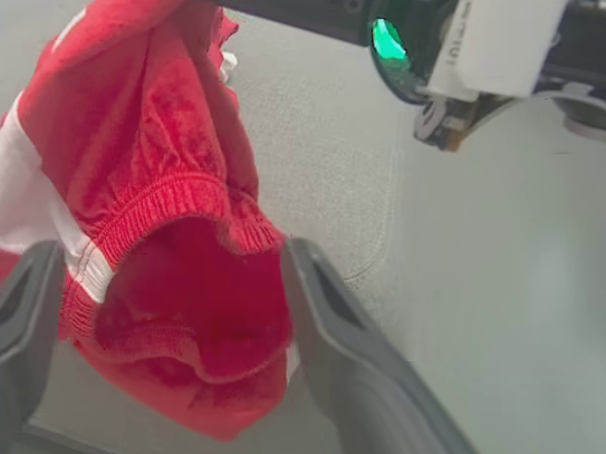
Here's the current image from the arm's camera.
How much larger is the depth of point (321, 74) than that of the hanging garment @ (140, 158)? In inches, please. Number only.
14.9
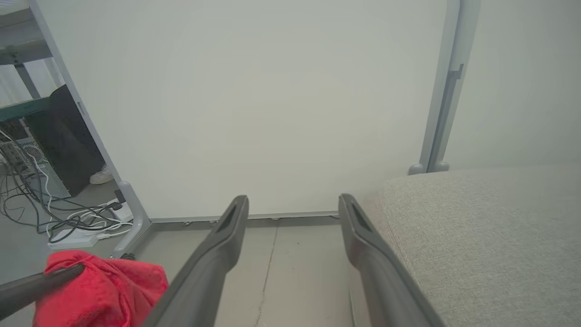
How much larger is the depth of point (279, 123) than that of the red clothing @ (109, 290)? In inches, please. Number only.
16.1
